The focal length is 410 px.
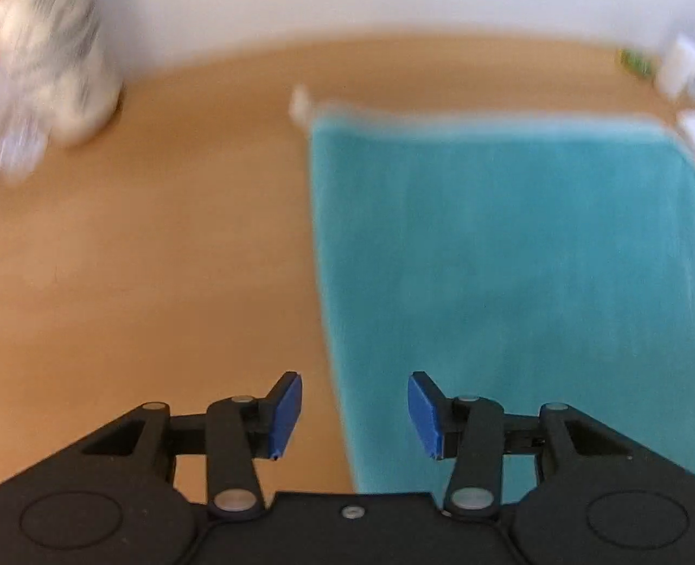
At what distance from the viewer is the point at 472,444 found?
3.02 inches

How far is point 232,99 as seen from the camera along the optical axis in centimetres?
36.5

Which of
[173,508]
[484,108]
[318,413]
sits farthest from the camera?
[484,108]

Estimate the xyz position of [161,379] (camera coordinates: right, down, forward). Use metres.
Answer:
(-0.131, 0.068, 0.260)

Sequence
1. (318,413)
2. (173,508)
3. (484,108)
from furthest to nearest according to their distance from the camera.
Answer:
(484,108) > (318,413) > (173,508)

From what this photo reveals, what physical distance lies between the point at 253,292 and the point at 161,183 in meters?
0.141

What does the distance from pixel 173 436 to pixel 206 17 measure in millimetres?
365

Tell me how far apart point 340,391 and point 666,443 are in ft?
0.866

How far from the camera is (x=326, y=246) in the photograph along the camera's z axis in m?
0.291

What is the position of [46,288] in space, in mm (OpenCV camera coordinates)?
(-265, 7, 286)

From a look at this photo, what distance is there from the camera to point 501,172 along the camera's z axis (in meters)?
0.322

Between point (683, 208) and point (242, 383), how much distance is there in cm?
44.5

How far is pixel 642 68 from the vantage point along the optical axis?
0.385 metres

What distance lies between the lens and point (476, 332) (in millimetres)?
268

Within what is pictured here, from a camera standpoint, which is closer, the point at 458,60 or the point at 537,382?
the point at 537,382

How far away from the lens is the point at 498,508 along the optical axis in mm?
55

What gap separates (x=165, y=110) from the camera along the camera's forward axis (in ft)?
1.184

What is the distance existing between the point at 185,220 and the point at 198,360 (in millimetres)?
117

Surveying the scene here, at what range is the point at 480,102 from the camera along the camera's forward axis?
36.1cm

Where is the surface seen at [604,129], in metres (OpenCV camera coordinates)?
(0.276, -0.164, 0.350)

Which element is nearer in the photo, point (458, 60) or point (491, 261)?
point (491, 261)

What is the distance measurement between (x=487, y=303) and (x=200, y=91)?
34.4 cm

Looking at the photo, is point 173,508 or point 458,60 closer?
point 173,508
